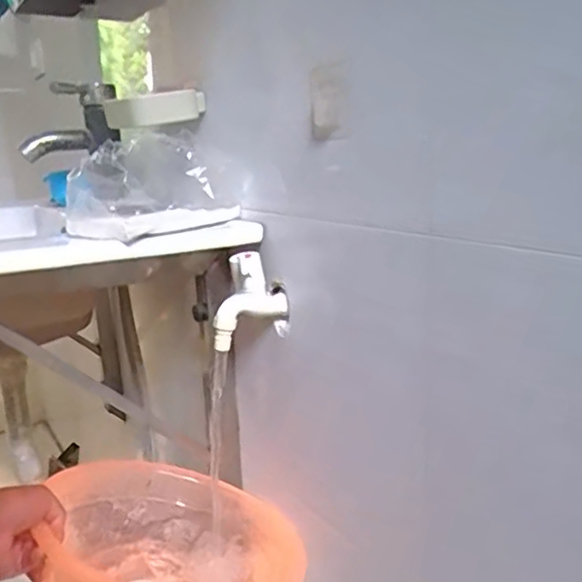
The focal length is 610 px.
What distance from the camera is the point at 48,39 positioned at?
119.9cm

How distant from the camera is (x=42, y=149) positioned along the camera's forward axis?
0.811 metres

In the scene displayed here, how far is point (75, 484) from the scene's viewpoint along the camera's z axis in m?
0.696

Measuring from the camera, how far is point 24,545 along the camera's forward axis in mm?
519

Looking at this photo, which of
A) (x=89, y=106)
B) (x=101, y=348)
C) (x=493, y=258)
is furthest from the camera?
(x=101, y=348)

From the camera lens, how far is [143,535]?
0.683 metres

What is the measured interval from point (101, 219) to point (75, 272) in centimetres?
9.4

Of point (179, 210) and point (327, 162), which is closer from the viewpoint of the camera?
point (327, 162)

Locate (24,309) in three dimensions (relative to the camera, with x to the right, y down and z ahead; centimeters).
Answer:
(-34.6, 2.4, 79.6)

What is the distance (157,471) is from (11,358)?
0.257m

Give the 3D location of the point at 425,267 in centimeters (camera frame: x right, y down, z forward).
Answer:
(10.4, -1.8, 47.3)

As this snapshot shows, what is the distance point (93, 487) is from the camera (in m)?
0.703

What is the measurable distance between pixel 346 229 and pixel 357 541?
414mm

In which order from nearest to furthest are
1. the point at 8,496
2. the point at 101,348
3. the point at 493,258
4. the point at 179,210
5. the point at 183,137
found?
1. the point at 493,258
2. the point at 8,496
3. the point at 183,137
4. the point at 179,210
5. the point at 101,348

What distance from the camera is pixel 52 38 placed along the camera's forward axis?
118.3cm

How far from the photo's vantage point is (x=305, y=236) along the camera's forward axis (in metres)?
0.593

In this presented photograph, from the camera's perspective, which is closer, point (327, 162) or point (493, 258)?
point (493, 258)

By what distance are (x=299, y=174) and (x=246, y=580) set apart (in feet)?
1.328

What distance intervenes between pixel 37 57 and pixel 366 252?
1032mm

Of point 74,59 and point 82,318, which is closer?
point 82,318

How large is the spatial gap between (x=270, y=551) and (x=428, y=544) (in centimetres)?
18.4

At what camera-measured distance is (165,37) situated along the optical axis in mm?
717

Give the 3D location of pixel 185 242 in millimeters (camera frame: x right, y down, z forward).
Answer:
(-98, -45, 571)
